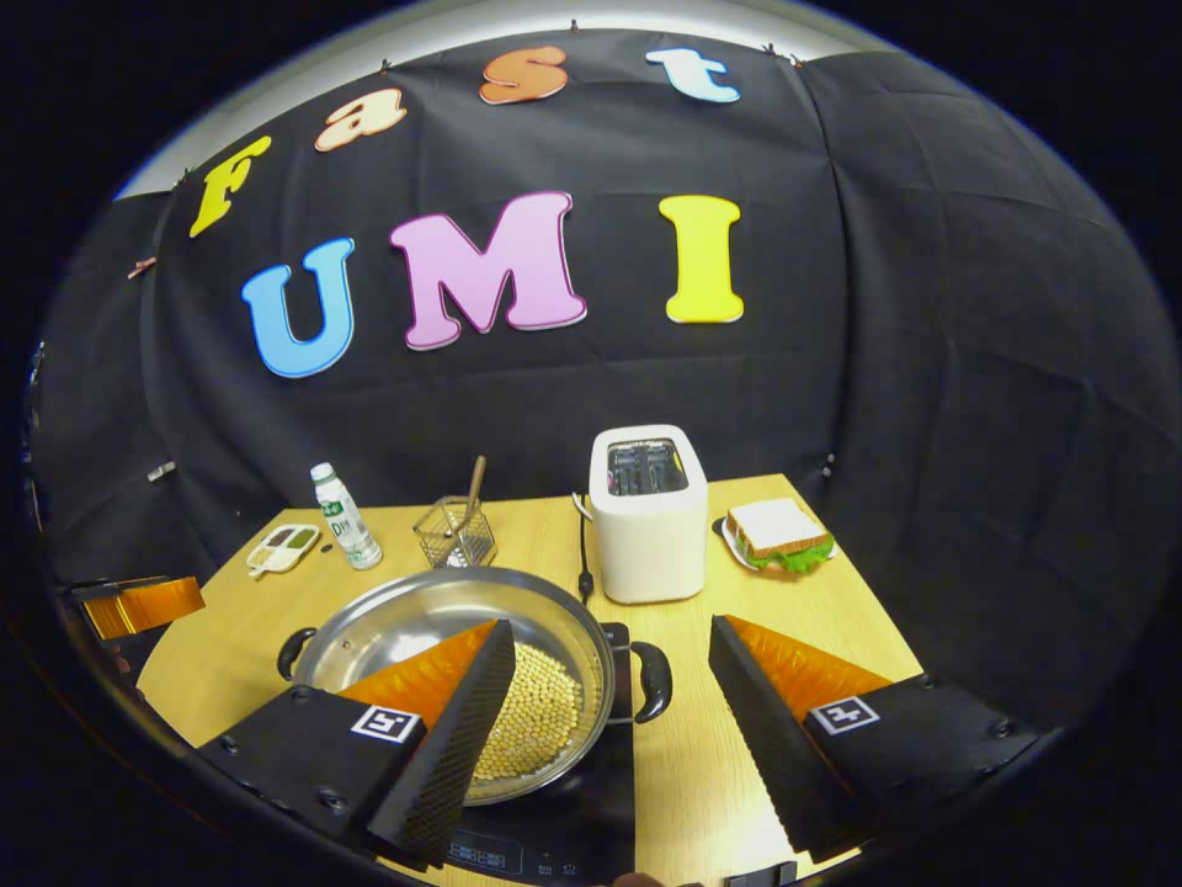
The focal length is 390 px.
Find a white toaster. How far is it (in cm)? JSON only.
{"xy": [645, 472], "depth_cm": 45.2}
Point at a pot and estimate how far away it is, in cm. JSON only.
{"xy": [432, 605], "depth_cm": 34.3}
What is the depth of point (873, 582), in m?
0.766
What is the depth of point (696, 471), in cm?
42.4
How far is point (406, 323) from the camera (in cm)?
69.2
